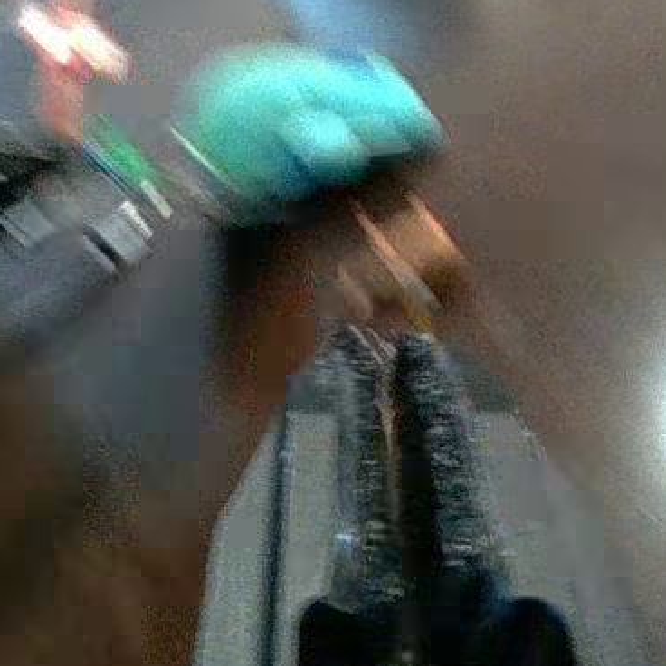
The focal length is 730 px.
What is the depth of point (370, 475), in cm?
7.8
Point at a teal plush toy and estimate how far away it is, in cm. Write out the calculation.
Pixel: (285, 123)
Edges: (194, 159), (399, 73)
Span in pixels = √((399 − 194)² + (159 − 73)²) = 222 px
Actual span ≈ 8.3 cm
Distance from the camera = focal length × actual span ÷ span in pixels = 730 × 8.3 ÷ 222 = 27.3 cm
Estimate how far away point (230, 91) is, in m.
0.27
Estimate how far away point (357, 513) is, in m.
0.07
